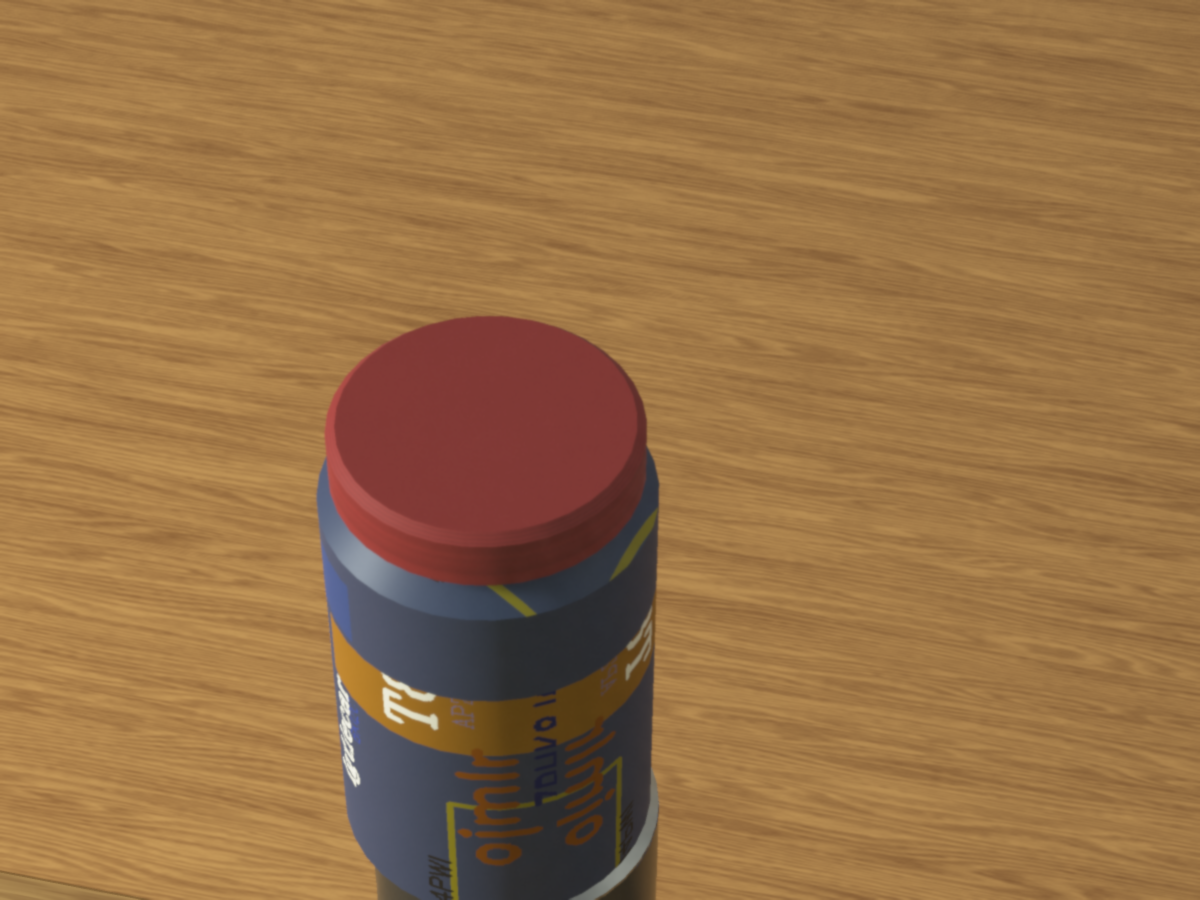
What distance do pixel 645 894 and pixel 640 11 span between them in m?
1.648

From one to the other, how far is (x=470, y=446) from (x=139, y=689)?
4.111ft

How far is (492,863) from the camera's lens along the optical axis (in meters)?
0.610

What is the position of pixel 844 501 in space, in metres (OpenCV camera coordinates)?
(0.161, 0.034, 1.887)

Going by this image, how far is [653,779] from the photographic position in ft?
2.169

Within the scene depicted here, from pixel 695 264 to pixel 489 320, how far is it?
147.0cm

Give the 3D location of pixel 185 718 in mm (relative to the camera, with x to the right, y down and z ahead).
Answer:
(-254, 164, 1759)

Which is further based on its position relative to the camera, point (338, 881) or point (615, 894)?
point (338, 881)

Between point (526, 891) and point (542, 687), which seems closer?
point (542, 687)

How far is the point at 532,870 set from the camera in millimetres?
614

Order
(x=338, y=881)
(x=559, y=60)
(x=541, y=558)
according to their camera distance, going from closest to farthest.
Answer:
(x=541, y=558) → (x=338, y=881) → (x=559, y=60)

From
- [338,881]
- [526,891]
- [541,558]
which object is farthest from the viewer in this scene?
[338,881]

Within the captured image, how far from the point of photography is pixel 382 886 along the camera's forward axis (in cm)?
66.0

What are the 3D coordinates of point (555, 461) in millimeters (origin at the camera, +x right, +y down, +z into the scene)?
(-9, 2, 554)

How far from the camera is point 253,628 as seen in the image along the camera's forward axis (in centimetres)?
180.9

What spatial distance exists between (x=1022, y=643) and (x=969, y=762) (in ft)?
0.337

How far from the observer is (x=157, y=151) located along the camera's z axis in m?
2.128

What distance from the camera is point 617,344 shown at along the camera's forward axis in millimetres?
1988

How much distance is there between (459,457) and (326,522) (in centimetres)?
3.3

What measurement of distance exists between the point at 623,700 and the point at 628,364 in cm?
138.7

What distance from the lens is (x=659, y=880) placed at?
1.677 meters

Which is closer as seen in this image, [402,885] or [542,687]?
[542,687]

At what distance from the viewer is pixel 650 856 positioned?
65.4 cm
